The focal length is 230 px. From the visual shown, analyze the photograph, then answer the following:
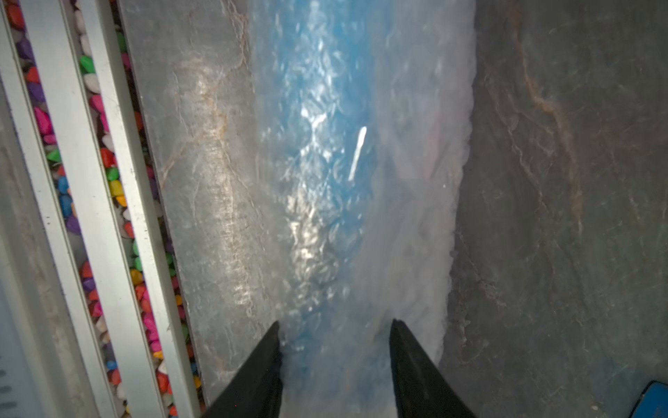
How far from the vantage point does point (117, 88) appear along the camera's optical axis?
13.8 centimetres

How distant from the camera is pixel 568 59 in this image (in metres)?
0.170

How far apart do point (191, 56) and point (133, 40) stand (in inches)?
1.28

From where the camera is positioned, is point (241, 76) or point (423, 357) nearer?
point (423, 357)

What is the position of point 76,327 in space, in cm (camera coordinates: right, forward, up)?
(-17.1, 15.4, -7.6)

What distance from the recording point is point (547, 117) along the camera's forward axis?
0.173 meters

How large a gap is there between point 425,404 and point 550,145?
0.201m

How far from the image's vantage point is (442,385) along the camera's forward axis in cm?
6.4

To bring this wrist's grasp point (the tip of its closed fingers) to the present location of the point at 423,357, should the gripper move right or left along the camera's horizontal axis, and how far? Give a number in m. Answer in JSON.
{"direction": "right", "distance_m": 0.027}

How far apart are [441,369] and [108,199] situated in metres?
0.264

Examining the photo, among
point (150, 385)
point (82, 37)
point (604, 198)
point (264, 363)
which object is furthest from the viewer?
point (604, 198)

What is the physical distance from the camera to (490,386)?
0.195 m

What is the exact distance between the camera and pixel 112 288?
154mm

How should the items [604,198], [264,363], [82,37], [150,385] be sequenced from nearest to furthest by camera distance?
[264,363] < [82,37] < [150,385] < [604,198]

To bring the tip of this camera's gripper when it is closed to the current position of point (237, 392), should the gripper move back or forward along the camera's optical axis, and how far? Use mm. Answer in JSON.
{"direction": "back", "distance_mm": 34}

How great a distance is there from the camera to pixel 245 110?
147 millimetres

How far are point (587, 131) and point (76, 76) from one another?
348 mm

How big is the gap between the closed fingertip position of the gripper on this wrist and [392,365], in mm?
24

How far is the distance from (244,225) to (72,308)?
0.122 meters

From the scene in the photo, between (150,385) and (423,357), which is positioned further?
(150,385)

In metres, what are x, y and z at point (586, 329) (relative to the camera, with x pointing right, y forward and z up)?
(0.215, 0.201, -0.101)

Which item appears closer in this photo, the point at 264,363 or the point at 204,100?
the point at 264,363

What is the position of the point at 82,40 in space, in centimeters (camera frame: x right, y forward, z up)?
(-14.9, 13.7, 8.9)

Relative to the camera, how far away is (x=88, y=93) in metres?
0.141

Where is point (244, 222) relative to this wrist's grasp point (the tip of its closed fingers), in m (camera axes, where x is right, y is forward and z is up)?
(-0.061, 0.060, 0.039)

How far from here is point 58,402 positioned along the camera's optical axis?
0.157m

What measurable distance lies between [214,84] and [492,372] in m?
0.289
